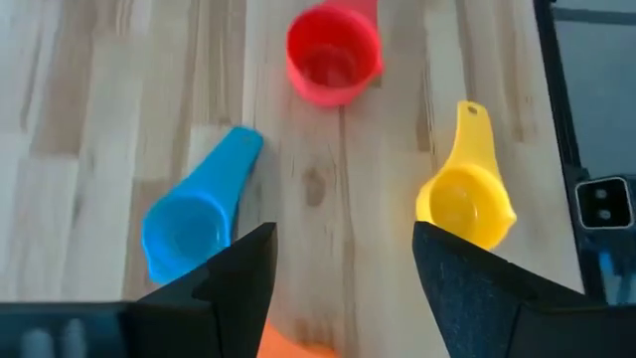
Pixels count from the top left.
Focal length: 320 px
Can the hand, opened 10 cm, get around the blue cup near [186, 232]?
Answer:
Yep
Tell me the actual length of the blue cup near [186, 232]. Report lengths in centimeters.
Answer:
My estimate is 10.5 cm.
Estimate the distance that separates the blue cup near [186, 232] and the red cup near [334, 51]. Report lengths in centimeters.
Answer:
Somewhere around 21.1 cm.
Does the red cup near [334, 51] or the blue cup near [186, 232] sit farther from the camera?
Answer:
The red cup is farther.
